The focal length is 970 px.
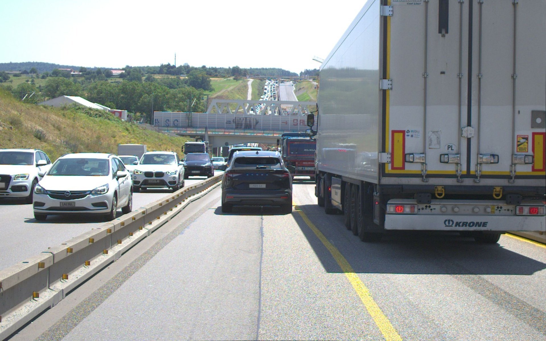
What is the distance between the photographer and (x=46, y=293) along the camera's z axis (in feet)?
29.6

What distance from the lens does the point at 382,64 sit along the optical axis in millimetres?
14590

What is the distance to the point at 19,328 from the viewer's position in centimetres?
784

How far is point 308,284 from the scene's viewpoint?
36.8 feet

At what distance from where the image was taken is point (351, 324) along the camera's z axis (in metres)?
8.70

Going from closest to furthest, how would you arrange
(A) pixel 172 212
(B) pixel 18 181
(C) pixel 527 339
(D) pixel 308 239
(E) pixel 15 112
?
(C) pixel 527 339 → (D) pixel 308 239 → (A) pixel 172 212 → (B) pixel 18 181 → (E) pixel 15 112

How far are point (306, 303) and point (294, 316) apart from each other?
3.14 ft

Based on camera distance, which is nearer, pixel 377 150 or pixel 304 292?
pixel 304 292

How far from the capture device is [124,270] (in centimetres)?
1251

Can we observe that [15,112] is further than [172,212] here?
Yes

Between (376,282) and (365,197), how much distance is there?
6619 mm

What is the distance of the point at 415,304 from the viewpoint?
9.89 meters

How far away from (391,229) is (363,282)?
4599 millimetres

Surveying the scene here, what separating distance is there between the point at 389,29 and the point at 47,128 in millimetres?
64387

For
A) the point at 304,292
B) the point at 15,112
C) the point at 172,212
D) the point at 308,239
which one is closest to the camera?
the point at 304,292

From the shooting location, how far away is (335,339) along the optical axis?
806cm

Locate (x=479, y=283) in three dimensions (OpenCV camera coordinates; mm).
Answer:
(2480, 1383, 11612)

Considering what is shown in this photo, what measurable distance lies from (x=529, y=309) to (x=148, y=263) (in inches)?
219

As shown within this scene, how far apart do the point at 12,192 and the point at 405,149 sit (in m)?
17.9

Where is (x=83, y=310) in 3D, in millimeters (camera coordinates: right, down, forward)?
(-1796, 1369, 9345)

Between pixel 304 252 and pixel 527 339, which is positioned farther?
pixel 304 252

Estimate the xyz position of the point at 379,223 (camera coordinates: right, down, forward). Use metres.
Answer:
(1.79, 0.92, 16.08)

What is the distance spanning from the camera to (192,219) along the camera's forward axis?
22.2m
